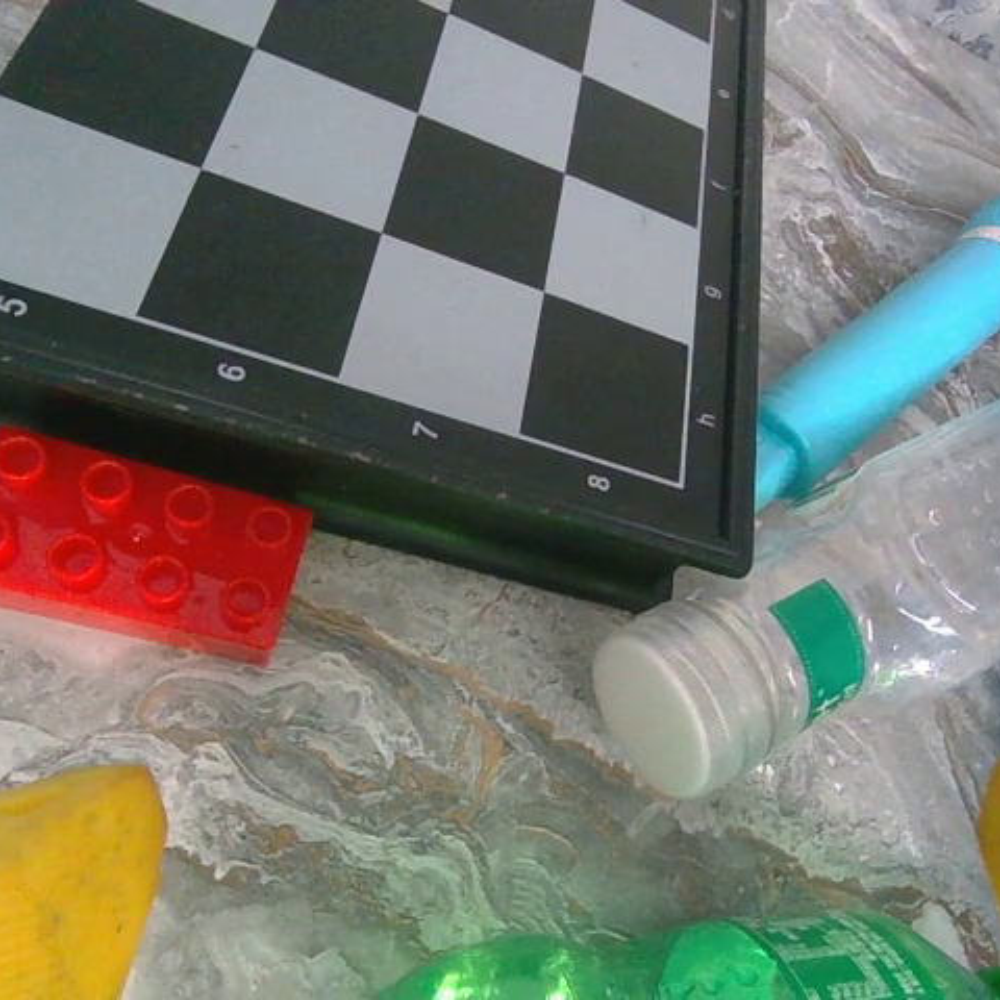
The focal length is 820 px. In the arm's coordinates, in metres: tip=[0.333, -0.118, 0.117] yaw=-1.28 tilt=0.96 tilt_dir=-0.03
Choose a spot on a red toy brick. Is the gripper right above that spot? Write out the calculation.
Red toy brick: pixel (119, 542)
Where the gripper would land: (385, 845)
Offset right in the image ≈ -0.061 m
Offset up in the image ≈ 0.053 m
Image right, in the arm's axes = (cos(yaw), sin(yaw)) = (cos(-1.28), sin(-1.28)) = (0.287, -0.958)
Image up, in the arm's axes = (-sin(yaw), cos(yaw)) = (0.958, 0.287)
Move = offset right × image right + offset up × image up = -0.061 × (0.287, -0.958) + 0.053 × (0.958, 0.287) = (0.033, 0.074) m
Goal = tip + move = (0.333, -0.118) + (0.033, 0.074) = (0.366, -0.044) m
Length of the move = √(0.033² + 0.074²) = 0.081 m
Lined up (within 0.02 m)? 0.081 ≥ 0.02, so no
